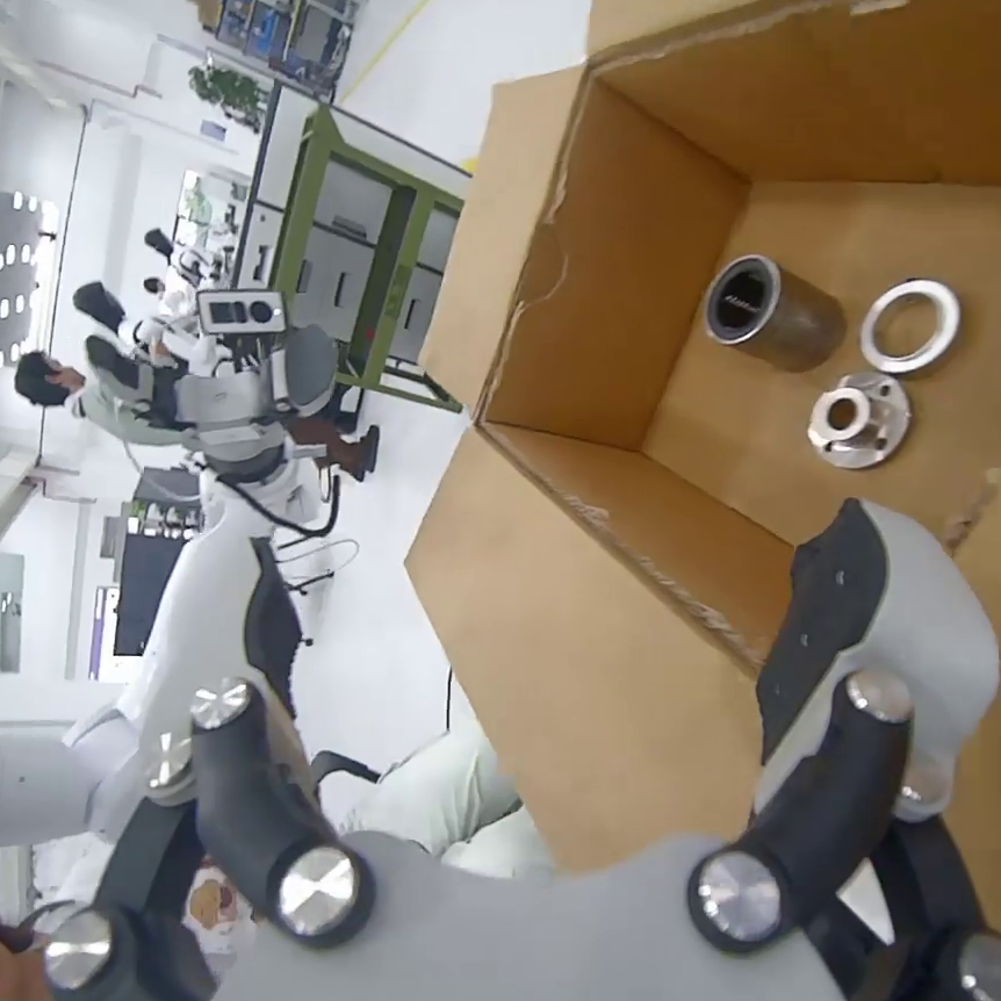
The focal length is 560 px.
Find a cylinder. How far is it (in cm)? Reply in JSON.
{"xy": [777, 316], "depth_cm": 30.1}
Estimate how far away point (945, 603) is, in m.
0.07
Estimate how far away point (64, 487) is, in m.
5.41
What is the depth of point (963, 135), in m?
0.23
